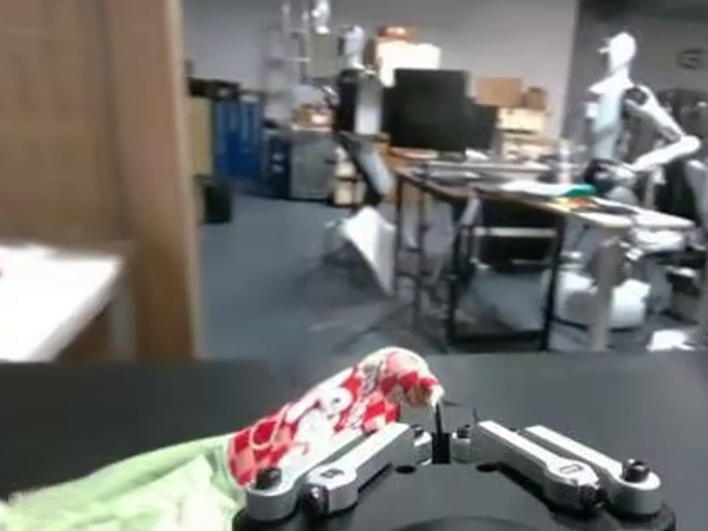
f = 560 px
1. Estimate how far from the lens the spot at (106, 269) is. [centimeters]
98.9
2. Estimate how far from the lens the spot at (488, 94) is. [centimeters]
672.8
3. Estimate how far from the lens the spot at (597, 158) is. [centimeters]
271.3
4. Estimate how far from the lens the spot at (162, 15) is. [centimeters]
90.0
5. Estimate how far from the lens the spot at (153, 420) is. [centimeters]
50.7
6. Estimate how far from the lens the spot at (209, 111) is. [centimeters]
722.0
